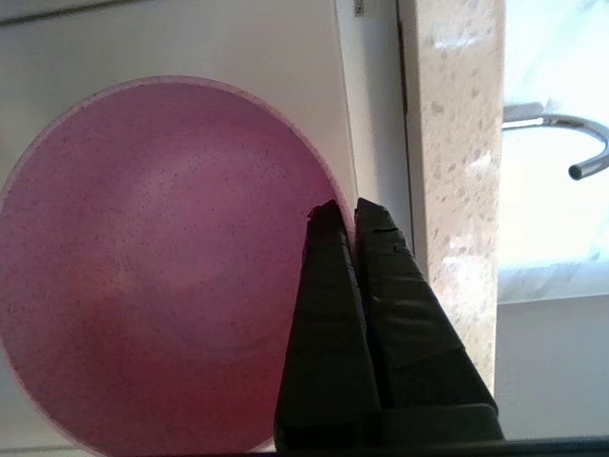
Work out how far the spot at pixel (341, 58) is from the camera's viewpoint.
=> 207 millimetres, roughly.
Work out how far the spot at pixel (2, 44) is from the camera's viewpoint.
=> 215 millimetres, roughly.
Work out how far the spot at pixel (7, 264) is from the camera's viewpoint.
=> 146 millimetres, roughly.
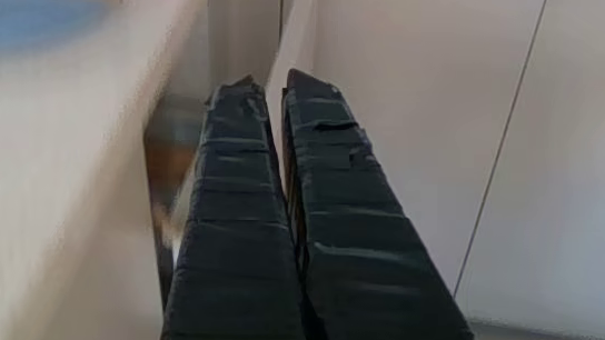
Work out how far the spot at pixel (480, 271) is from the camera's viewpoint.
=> 1210 millimetres, roughly.
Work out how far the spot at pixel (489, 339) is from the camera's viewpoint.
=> 1330 millimetres, roughly.
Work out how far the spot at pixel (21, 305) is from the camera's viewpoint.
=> 370 millimetres, roughly.
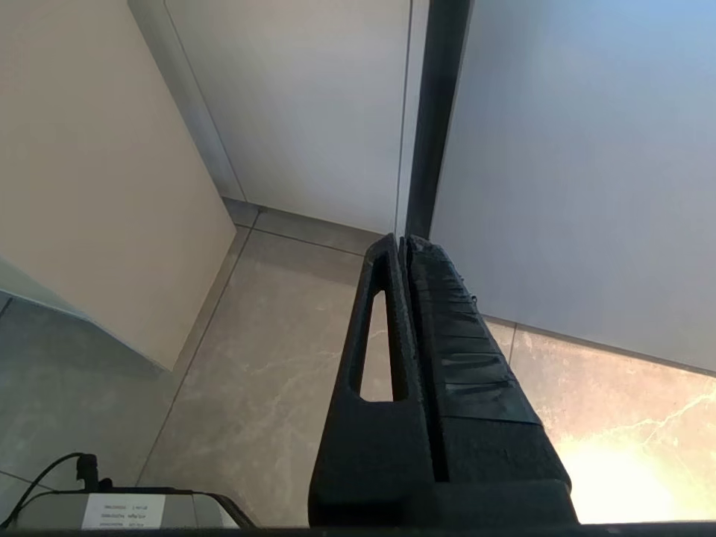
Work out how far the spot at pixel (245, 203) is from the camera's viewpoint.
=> 1033 millimetres, roughly.
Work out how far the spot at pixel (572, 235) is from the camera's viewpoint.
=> 613 millimetres, roughly.
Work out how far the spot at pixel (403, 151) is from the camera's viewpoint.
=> 682 millimetres, roughly.
